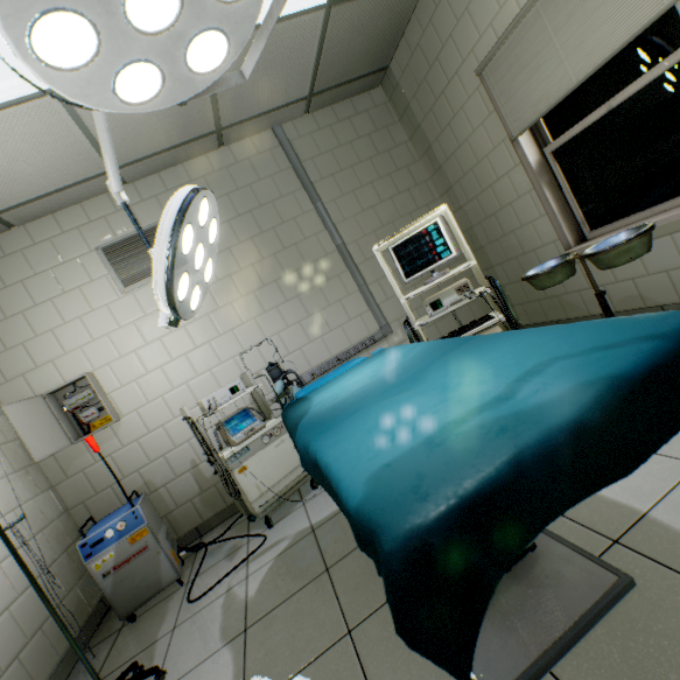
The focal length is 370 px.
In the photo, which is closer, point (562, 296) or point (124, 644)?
point (124, 644)

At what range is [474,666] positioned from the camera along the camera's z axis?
1.16m

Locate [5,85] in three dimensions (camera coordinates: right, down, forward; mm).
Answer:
(-1928, -1468, 2205)

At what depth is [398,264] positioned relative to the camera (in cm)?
273

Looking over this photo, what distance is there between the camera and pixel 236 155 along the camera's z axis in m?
3.90

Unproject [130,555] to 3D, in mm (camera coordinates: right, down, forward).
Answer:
(-1473, 1518, 2663)

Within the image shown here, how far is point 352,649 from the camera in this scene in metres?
1.50

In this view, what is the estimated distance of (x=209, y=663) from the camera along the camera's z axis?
1.88m

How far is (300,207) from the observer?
158 inches

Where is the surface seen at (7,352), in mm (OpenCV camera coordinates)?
(-2916, 112, 3355)

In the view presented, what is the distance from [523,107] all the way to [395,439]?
3.19 metres

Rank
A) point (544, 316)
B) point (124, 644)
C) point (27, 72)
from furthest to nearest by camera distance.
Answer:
1. point (544, 316)
2. point (124, 644)
3. point (27, 72)

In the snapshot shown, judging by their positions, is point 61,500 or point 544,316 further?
point 544,316

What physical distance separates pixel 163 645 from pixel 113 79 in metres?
2.81

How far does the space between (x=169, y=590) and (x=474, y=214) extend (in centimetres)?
442

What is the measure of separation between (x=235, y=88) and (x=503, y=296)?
278 centimetres

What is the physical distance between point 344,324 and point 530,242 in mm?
2001

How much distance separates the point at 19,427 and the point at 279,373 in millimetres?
2032

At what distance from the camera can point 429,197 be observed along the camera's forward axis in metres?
4.37

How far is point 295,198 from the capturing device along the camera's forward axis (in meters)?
4.01

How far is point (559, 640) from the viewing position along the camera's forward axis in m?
1.09

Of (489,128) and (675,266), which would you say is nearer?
(675,266)

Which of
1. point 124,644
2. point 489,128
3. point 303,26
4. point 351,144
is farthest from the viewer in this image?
point 351,144
